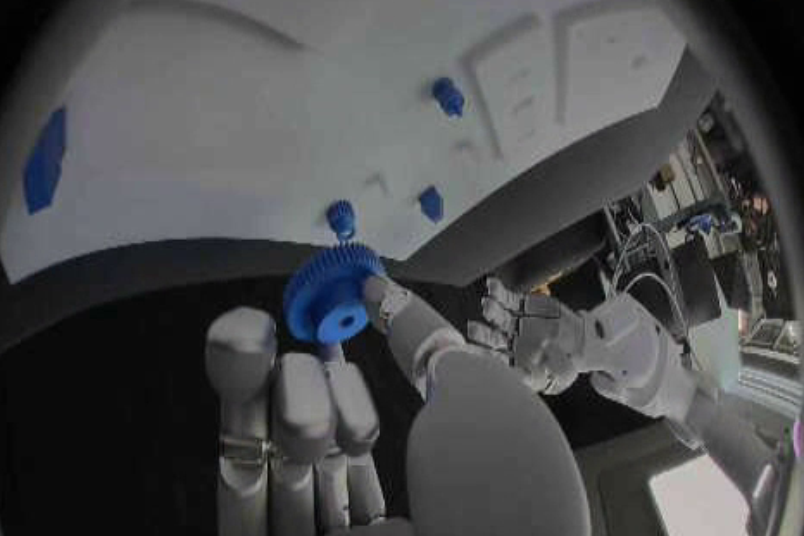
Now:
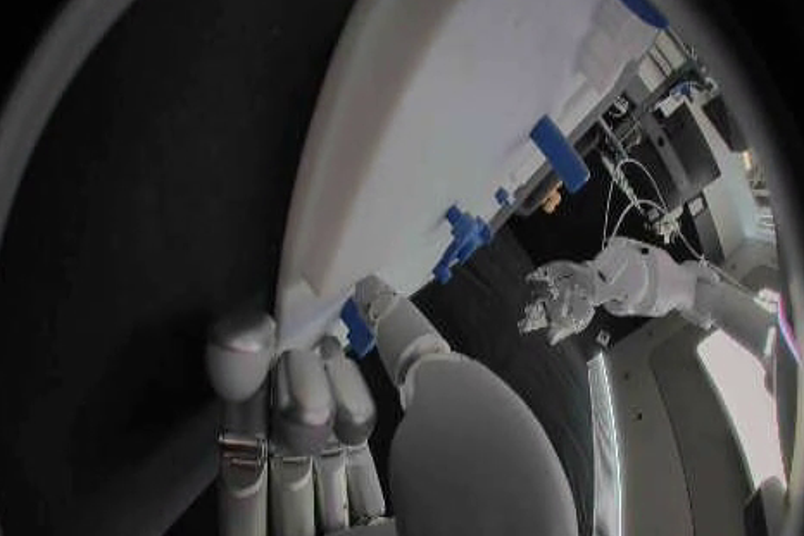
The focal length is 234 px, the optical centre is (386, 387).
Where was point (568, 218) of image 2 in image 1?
hidden
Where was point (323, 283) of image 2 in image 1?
moved
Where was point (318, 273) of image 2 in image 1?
moved
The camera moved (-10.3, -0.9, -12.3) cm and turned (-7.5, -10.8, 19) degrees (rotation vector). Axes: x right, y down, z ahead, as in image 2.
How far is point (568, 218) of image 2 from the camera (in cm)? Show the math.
In image 1: hidden, so can't triangulate
Depth ~ 183.7 cm
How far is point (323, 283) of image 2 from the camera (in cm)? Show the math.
In image 1: it moved, so can't triangulate
Depth ~ 7.3 cm
